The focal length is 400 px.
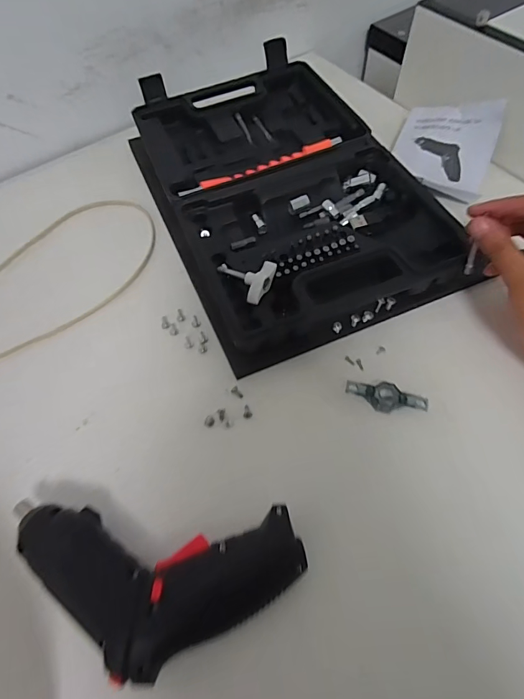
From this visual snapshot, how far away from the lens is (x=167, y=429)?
0.983 feet

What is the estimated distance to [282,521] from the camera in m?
0.242

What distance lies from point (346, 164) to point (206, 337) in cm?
21.9

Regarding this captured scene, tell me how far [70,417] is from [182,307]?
0.130 m

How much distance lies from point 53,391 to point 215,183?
242 mm

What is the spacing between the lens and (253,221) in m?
0.376

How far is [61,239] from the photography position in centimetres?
39.4

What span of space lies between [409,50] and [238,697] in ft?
1.988

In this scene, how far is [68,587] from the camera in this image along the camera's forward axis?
21.8cm

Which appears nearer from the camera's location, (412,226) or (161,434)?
(161,434)

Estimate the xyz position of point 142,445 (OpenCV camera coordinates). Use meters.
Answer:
(-0.090, 0.072, 0.293)

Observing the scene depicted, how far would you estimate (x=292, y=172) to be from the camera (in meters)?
0.396

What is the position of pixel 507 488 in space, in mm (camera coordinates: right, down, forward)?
(169, 97, 280)

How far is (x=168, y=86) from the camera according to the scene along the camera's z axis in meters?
0.471

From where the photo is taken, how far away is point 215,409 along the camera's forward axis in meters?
0.302

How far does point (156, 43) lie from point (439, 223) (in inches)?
14.44

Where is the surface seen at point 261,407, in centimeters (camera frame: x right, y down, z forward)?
(-0.1, 4.5, 30.5)

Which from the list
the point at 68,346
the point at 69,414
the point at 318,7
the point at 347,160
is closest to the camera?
the point at 69,414

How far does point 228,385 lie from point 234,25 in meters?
0.439

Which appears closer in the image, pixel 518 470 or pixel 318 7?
pixel 518 470

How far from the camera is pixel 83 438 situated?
0.296 meters

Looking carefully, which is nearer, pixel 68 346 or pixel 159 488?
pixel 159 488

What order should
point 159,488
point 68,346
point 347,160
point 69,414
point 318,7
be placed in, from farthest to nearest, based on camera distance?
point 318,7, point 347,160, point 68,346, point 69,414, point 159,488
